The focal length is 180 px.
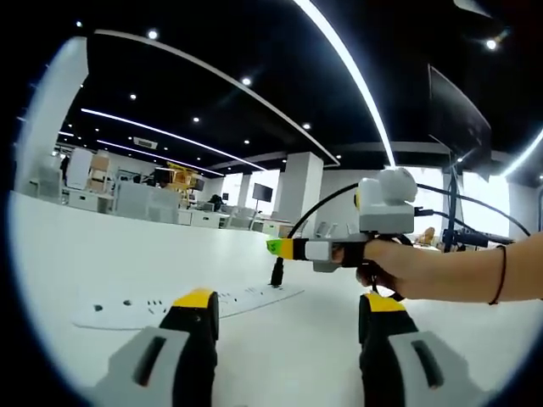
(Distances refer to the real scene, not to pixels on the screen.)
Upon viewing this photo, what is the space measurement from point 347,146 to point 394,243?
4.409 metres

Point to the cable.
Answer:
(325, 200)

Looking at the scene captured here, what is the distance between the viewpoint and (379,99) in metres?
2.159

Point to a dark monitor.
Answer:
(458, 119)

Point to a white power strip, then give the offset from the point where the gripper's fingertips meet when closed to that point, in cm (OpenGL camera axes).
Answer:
(162, 307), offset (-11.7, -4.6, 0.2)

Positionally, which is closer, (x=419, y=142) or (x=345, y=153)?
(x=419, y=142)

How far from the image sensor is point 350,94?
232.2 cm

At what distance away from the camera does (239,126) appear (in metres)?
3.893

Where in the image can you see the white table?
(102, 246)

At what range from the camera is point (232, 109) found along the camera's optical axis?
125.96 inches

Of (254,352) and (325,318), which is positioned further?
(325,318)

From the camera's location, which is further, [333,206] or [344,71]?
[333,206]

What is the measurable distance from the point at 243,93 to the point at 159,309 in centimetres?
340.0

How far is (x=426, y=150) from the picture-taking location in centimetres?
271.3

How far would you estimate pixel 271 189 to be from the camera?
172.14 inches

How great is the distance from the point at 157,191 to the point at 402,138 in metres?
4.063

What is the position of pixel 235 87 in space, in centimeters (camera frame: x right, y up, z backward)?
(-86.8, 210.4, -251.1)

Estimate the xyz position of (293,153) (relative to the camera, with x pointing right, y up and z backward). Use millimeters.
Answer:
(210, 1436, -4563)

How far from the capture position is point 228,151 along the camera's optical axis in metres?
5.487

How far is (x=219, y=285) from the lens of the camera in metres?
0.217

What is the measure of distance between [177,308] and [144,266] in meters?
0.185
